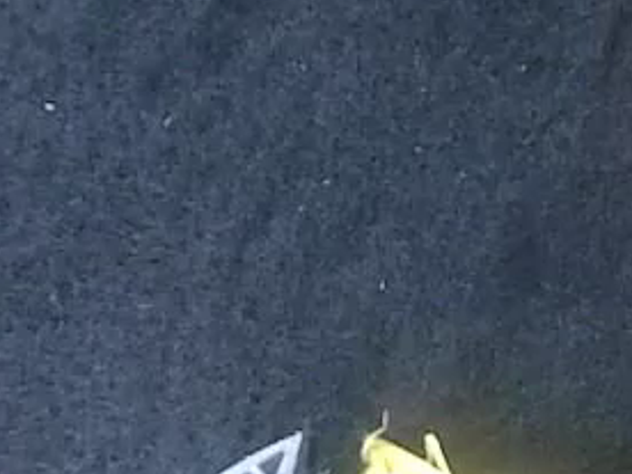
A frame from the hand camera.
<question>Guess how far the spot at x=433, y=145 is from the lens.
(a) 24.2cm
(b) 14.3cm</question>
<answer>(b)</answer>
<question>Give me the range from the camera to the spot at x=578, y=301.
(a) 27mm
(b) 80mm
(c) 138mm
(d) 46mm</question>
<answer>(c)</answer>
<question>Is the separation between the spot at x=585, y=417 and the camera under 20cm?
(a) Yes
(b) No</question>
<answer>(a)</answer>
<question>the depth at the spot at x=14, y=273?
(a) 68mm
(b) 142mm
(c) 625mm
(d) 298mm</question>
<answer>(b)</answer>
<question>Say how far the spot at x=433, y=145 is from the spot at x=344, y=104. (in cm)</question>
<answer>1.3cm</answer>
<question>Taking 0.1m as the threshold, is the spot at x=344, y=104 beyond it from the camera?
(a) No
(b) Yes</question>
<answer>(b)</answer>
